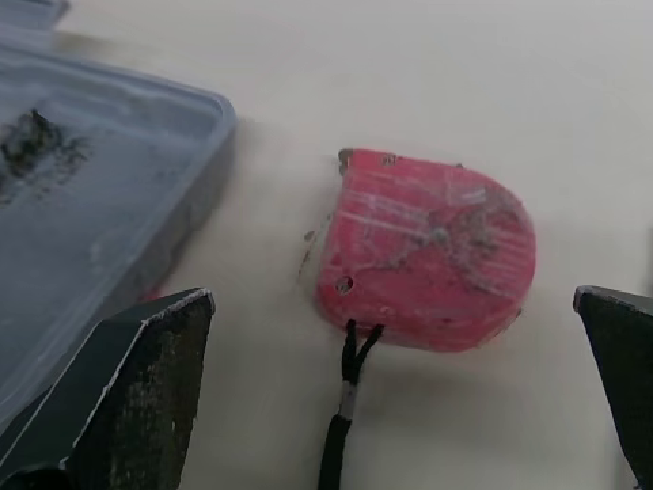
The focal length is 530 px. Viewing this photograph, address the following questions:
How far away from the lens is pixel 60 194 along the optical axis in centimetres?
16.5

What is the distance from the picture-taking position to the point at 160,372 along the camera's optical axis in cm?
7.4

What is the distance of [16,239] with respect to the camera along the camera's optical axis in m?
0.15

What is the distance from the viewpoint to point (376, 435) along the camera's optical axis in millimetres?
124

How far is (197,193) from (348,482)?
0.09 metres

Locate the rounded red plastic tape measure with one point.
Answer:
(431, 254)

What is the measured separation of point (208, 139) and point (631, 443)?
0.14 m

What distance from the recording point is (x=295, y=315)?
0.476 feet

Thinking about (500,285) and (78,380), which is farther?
(500,285)

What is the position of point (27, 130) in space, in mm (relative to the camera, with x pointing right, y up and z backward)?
(-97, 37, -178)

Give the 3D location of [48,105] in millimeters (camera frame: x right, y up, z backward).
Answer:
(-95, 48, -188)

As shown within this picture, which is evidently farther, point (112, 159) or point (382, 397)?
point (112, 159)

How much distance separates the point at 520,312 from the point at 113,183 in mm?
127

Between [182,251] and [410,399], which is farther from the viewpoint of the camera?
[182,251]

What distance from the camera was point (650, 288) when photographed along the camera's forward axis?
15.1 centimetres

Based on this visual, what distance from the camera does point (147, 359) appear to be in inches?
2.76

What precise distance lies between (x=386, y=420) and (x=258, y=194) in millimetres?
83

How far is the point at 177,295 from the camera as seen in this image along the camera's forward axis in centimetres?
9.1
